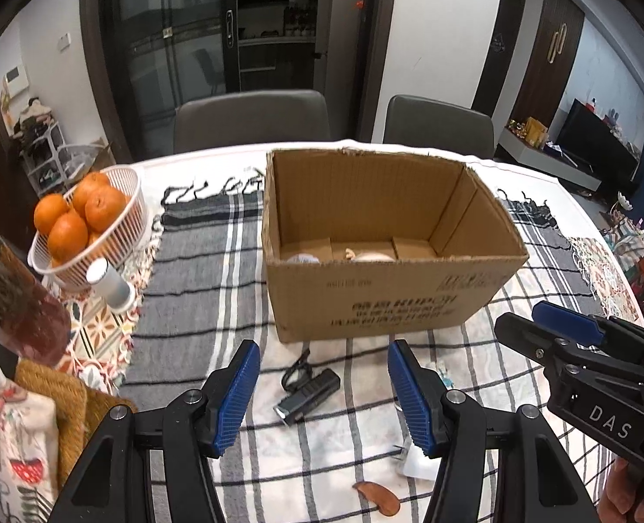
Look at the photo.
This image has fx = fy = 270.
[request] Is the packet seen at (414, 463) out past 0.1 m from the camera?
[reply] Yes
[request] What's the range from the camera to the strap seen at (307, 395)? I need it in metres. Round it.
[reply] Approx. 0.23 m
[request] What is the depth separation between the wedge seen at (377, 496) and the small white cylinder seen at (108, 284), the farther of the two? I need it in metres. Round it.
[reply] Approx. 0.08 m
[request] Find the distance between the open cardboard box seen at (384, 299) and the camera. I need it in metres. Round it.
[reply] Approx. 0.22 m
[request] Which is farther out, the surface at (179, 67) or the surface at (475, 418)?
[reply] The surface at (179, 67)
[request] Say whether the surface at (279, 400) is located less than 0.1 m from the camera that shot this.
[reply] No
